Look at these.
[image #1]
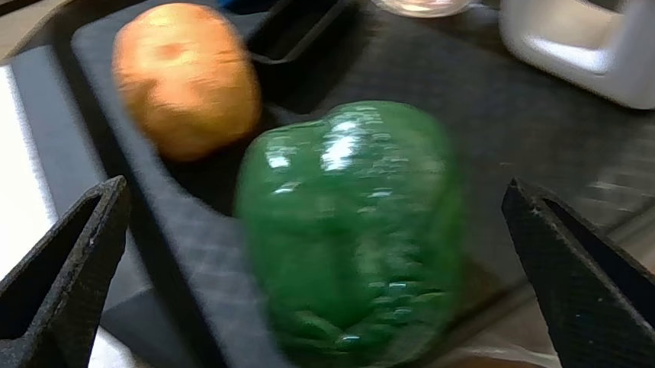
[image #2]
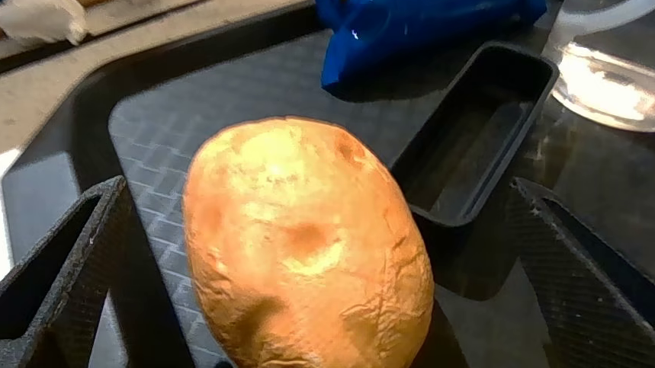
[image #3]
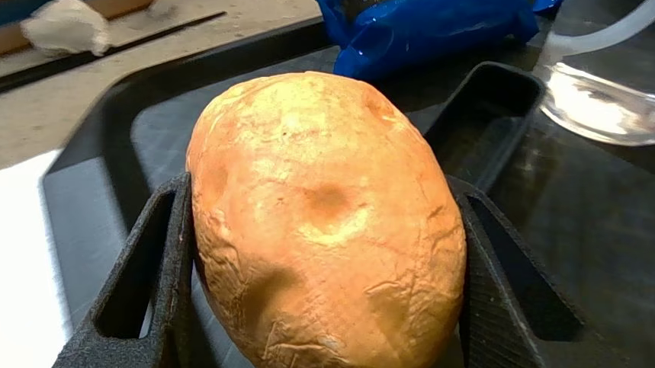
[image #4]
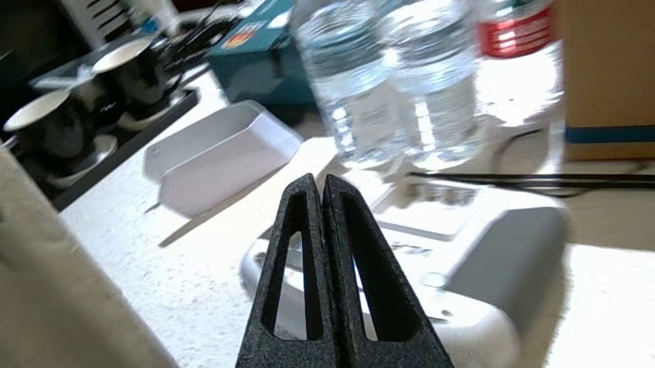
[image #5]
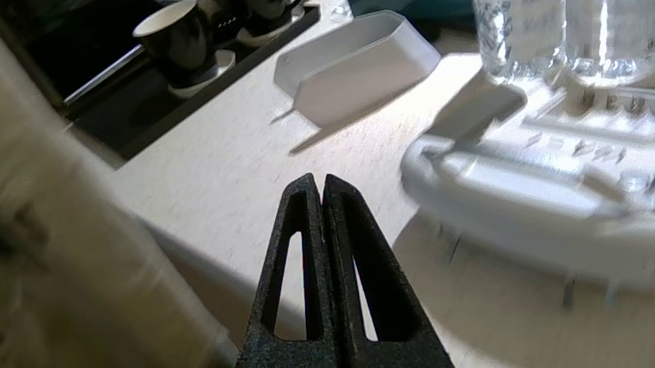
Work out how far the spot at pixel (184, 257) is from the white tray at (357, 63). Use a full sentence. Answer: The straight-line distance between the spot at pixel (184, 257) and the white tray at (357, 63) is 9.7 inches.
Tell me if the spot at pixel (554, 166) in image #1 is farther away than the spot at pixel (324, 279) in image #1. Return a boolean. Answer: true
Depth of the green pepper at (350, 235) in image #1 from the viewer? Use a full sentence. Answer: Looking through the camera, the green pepper at (350, 235) in image #1 is about 5.6 inches away.
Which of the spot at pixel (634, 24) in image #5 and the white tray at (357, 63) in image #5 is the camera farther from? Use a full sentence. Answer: Between the spot at pixel (634, 24) in image #5 and the white tray at (357, 63) in image #5, the greater distance from the camera belongs to the white tray at (357, 63) in image #5.
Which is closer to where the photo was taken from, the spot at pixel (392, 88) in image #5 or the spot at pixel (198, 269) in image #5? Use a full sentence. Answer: From the camera's viewpoint, the closer of the spot at pixel (392, 88) in image #5 and the spot at pixel (198, 269) in image #5 is the spot at pixel (198, 269) in image #5.
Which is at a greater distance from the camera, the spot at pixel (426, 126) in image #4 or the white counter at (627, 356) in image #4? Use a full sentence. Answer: Measured from the camera, the farther of the spot at pixel (426, 126) in image #4 and the white counter at (627, 356) in image #4 is the spot at pixel (426, 126) in image #4.
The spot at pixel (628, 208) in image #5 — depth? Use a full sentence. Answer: Judging by eye, the spot at pixel (628, 208) in image #5 is 8.9 inches from the camera.
